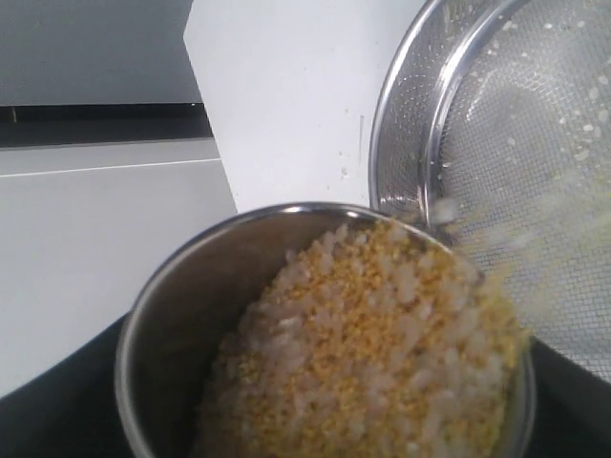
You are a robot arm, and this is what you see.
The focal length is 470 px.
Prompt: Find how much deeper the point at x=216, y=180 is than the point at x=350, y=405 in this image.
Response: around 106.0 centimeters

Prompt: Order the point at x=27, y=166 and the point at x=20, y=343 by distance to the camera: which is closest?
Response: the point at x=20, y=343

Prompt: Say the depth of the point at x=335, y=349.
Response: around 8.8 centimeters

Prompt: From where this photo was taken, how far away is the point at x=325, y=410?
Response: around 7.2 centimeters

